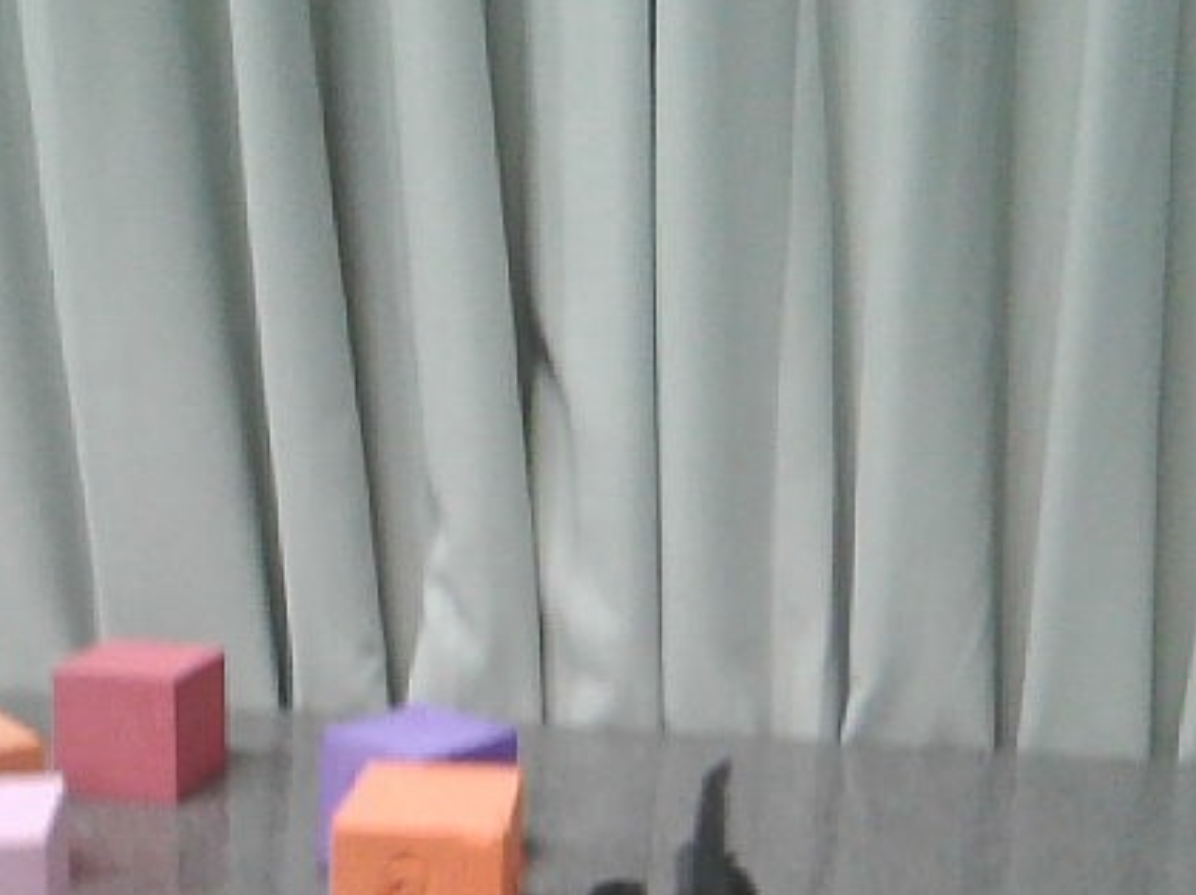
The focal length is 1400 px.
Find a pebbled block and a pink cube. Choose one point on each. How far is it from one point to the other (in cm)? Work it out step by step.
Pebbled block: pixel (424, 873), depth ≈ 47.7 cm
Pink cube: pixel (140, 706), depth ≈ 64.3 cm
Difference in the image plane ≈ 16.2 cm
Depth difference = 64.3 - 47.7 = 16.6 cm
Straight-line distance = sqrt(difference in the image plane^2 + depth difference^2) = sqrt(16.2^2 + 16.6^2) = 23.2 cm
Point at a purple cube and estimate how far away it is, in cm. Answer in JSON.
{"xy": [419, 731], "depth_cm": 57.3}
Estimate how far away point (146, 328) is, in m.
0.762
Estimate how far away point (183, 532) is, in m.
0.789
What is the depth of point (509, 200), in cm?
76.4
